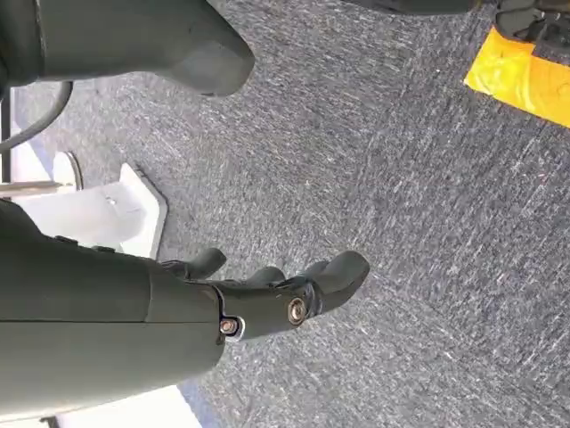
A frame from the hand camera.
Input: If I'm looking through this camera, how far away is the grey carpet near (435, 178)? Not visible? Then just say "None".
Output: 613 mm.
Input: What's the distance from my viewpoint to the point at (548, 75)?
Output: 499 mm.
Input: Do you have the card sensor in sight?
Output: No.
